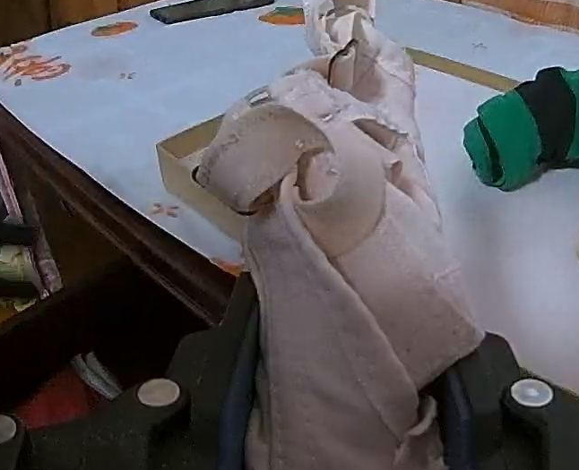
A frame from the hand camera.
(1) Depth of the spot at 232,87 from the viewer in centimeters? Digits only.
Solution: 46.0
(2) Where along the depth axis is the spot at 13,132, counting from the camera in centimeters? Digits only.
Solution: 42.9
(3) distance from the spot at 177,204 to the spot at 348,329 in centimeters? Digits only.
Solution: 24.5
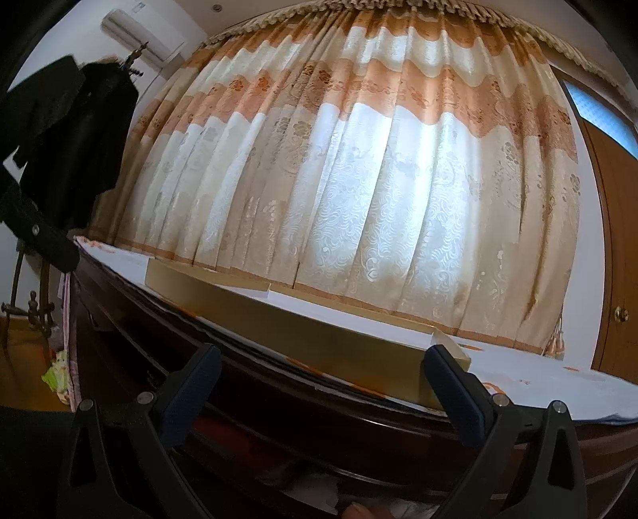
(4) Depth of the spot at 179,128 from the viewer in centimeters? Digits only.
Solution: 101.0
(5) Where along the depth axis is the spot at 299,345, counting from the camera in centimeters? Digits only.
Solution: 13.1
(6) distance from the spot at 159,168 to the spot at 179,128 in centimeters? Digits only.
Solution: 25.8
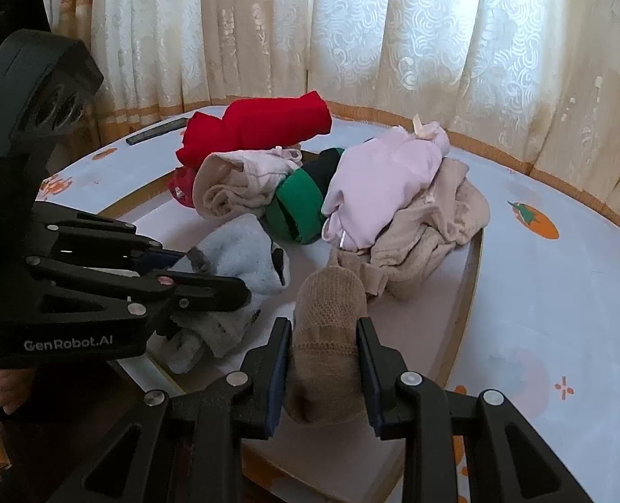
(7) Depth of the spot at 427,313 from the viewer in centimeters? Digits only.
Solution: 17.1
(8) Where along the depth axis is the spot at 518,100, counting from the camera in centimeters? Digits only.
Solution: 32.6
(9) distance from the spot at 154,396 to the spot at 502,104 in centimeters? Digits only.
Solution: 56.9
